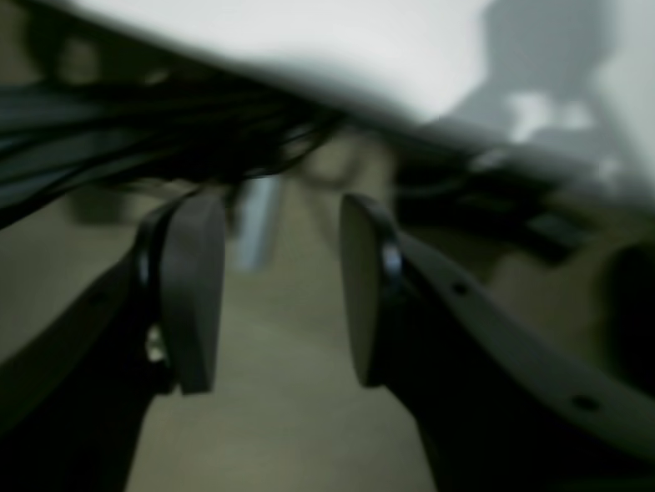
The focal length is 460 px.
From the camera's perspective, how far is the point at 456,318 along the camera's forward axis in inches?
2.91

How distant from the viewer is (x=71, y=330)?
0.068 metres

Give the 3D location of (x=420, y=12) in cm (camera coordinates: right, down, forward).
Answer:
(4.1, -10.5, 20.9)

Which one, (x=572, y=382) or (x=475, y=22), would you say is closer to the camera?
(x=572, y=382)

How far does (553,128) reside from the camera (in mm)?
218

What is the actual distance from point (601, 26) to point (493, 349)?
19.6 centimetres

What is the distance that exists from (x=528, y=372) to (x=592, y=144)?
192 millimetres

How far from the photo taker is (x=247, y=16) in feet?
0.714

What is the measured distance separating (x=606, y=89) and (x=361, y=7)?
0.113 m

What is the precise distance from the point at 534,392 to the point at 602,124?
0.197m

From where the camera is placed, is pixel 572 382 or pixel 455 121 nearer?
pixel 572 382

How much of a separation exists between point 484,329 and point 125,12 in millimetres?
236

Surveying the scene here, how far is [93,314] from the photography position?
7.2 cm

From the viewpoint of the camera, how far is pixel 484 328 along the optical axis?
7.1 cm

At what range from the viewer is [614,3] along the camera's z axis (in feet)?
0.655

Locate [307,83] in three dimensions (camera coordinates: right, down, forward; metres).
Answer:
(-0.011, -0.080, 0.225)

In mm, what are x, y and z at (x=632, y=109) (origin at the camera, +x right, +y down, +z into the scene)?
(132, -60, 212)

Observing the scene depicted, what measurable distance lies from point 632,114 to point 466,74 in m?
0.073

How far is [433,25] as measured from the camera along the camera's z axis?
21.0cm

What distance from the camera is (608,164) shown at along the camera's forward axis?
0.725 ft
